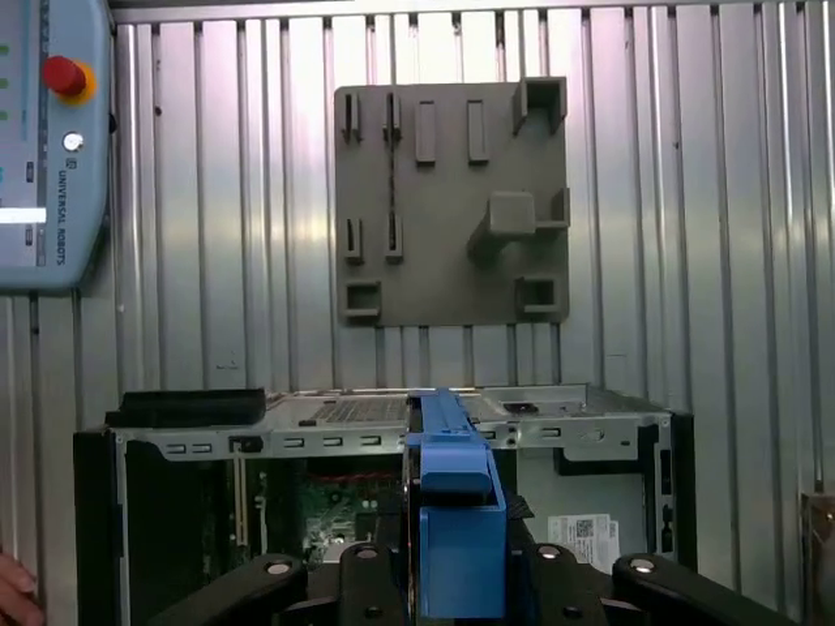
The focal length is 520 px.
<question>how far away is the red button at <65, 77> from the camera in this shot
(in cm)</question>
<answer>41.6 cm</answer>
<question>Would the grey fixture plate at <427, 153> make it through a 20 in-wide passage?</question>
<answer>Yes</answer>
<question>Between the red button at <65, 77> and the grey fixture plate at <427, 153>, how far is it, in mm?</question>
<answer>302 mm</answer>
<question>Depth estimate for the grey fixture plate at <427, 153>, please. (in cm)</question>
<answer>45.8 cm</answer>
